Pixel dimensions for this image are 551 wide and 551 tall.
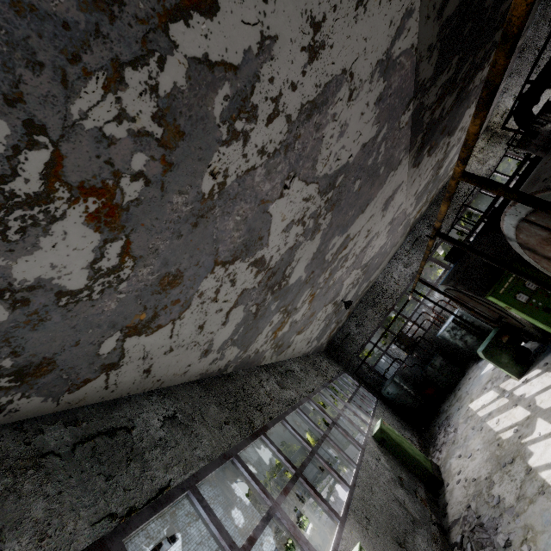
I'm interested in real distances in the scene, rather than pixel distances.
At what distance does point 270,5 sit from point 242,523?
42.0 meters

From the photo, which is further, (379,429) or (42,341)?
(379,429)

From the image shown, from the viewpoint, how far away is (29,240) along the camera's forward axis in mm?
2594

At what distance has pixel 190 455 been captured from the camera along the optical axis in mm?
4770

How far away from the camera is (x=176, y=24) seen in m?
2.51

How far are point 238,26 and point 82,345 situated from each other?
4281 mm

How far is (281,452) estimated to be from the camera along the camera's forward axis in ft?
21.0

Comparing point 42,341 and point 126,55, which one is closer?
point 126,55

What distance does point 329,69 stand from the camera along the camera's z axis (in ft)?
14.1

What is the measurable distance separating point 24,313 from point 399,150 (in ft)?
31.5

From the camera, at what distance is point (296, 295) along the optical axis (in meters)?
8.83

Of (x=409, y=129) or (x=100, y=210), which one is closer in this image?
(x=100, y=210)

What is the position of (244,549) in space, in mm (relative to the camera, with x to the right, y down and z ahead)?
(-439, 3940, 3959)

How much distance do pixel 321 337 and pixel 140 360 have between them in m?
12.2

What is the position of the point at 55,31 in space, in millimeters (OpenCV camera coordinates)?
(-1597, -1772, 2000)

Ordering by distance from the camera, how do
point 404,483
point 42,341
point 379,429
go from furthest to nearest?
1. point 379,429
2. point 404,483
3. point 42,341

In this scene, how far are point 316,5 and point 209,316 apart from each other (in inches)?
202

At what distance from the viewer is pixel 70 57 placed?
213 centimetres

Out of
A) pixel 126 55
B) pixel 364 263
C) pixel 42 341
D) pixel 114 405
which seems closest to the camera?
pixel 126 55

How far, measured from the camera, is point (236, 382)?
25.9 ft

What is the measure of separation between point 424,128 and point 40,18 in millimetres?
10246

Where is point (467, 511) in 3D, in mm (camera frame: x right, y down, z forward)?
(5121, 6290, 7332)

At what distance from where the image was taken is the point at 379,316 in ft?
59.8
